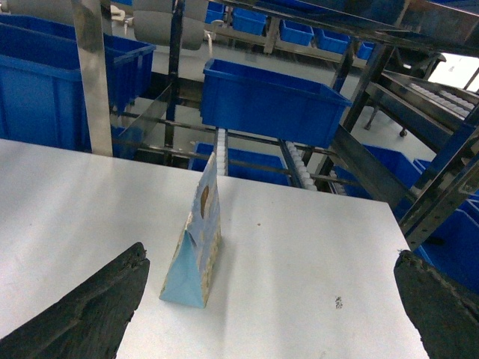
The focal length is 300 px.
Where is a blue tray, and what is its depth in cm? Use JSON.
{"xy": [247, 99], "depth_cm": 91.4}
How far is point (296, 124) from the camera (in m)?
0.963
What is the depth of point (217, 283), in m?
0.398
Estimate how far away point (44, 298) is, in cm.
34.2
